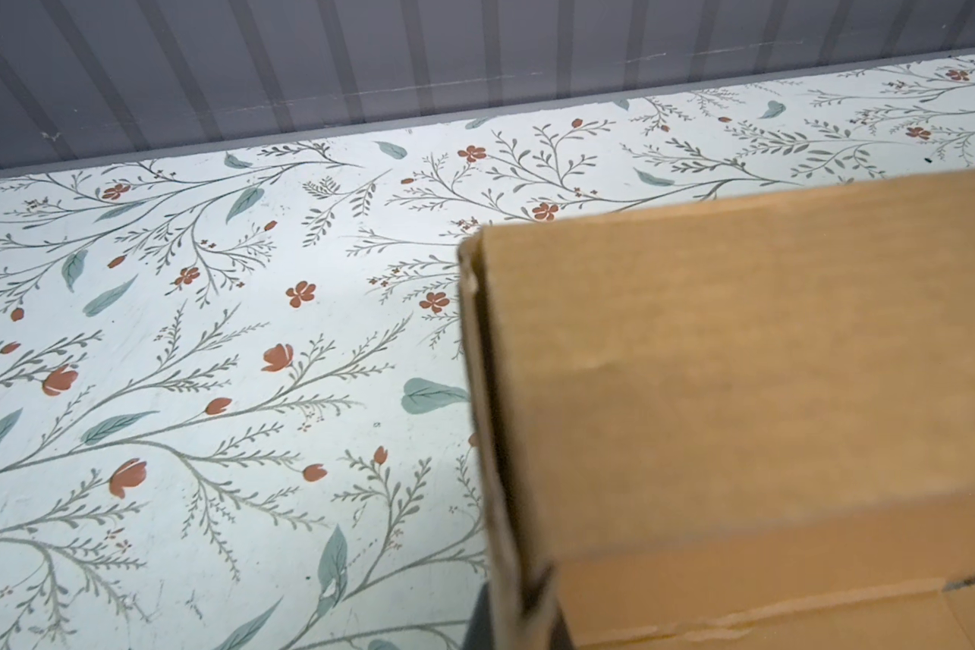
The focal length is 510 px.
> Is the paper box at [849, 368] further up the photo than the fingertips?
yes
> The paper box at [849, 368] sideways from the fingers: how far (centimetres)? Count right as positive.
3.9
